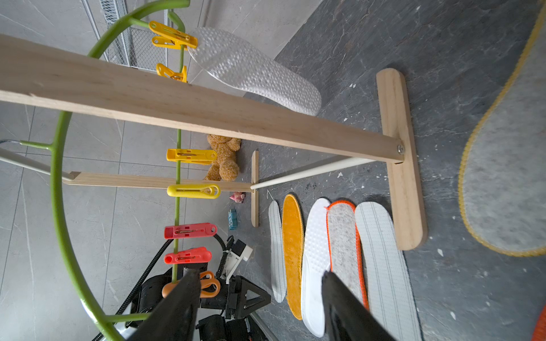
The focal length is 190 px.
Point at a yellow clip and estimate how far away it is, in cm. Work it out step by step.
Pixel: (200, 191)
Edges: (167, 191), (220, 191)
Apparent span = 220 - 167 = 53 px
Actual span ≈ 5.9 cm
Distance = focal length · actual span / apparent span = 190 · 5.9 / 53 = 21.2 cm
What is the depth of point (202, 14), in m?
0.48
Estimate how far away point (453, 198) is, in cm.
20.2
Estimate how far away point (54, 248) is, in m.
0.63
